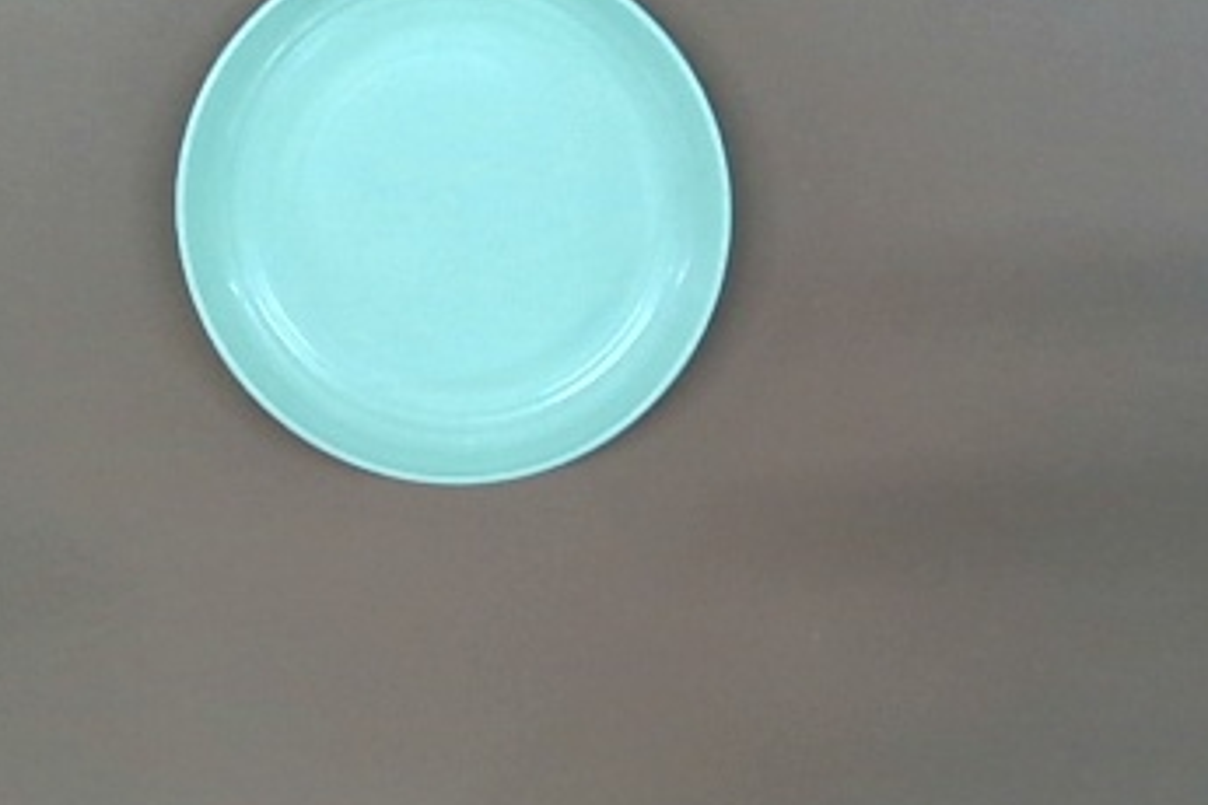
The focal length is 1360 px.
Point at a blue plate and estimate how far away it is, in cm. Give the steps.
Location: (456, 204)
Endpoints: (257, 12), (651, 405)
Span in pixels = √((651 - 257)² + (405 - 12)²) = 556 px
Physical span ≈ 19.8 cm
Depth = focal length · physical span / span in pixels = 1360 · 19.8 / 556 = 48.4 cm
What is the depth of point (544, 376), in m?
0.521
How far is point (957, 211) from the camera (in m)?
0.510
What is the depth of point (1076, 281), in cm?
51.7
